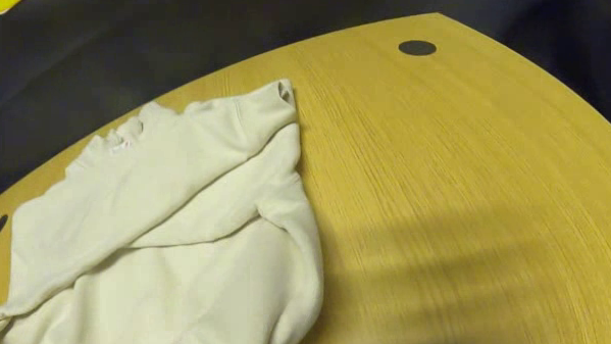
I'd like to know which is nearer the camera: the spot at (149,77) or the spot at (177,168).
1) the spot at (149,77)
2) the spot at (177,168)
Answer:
2
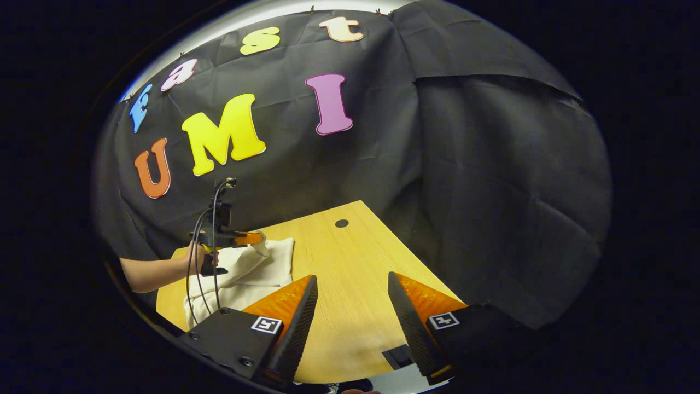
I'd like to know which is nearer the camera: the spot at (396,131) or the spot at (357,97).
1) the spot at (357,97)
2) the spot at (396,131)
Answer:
1
